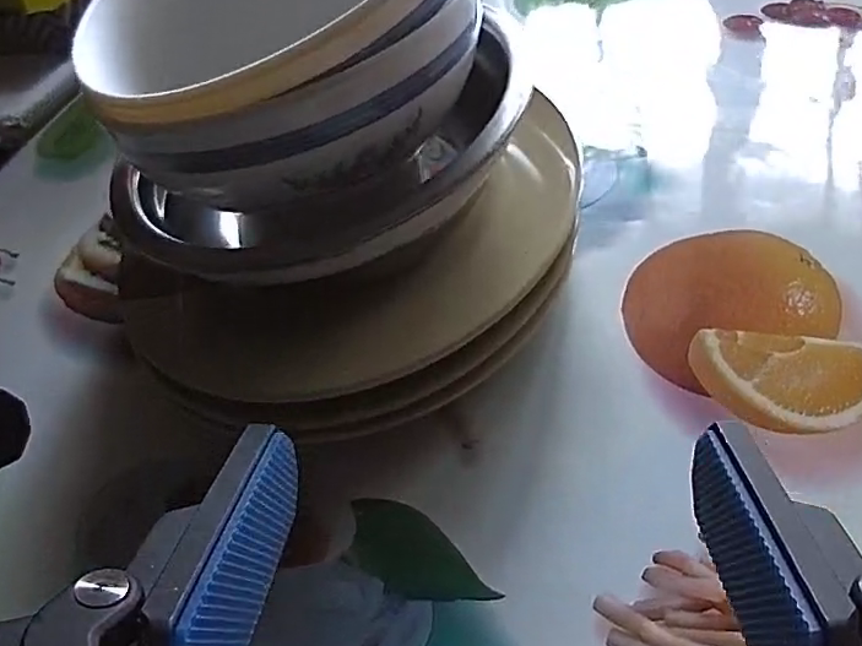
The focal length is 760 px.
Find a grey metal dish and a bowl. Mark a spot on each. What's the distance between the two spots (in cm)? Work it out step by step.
Grey metal dish: at (370, 227), depth ~ 16.9 cm
Bowl: at (343, 128), depth ~ 15.8 cm
Offset in the image plane ~ 2.1 cm
Depth offset = 16.9 - 15.8 = 1.1 cm
Total distance = sqrt(offset in the image plane**2 + depth offset**2) = sqrt(2.1**2 + 1.1**2) = 2.4 cm
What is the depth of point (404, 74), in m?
0.160
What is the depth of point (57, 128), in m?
0.365
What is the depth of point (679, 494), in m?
0.171
